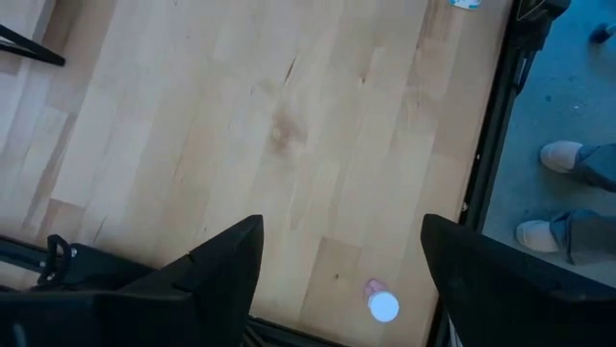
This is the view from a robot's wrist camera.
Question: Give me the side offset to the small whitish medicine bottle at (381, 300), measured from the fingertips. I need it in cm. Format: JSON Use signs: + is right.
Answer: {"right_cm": 5.7}

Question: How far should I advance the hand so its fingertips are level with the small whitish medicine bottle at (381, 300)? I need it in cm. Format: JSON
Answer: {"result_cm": 14.2}

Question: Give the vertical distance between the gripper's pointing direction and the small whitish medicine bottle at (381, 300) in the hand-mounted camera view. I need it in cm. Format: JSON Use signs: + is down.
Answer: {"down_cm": 15.6}

